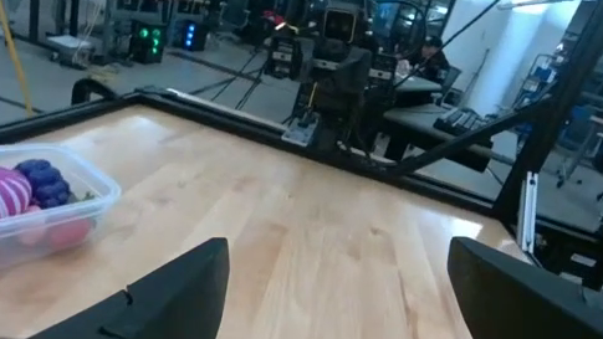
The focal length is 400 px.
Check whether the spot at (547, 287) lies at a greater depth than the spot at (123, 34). No.
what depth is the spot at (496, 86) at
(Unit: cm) 363.6
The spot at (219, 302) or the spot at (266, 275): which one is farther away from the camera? spot at (266, 275)
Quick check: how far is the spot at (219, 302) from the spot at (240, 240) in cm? 33.5
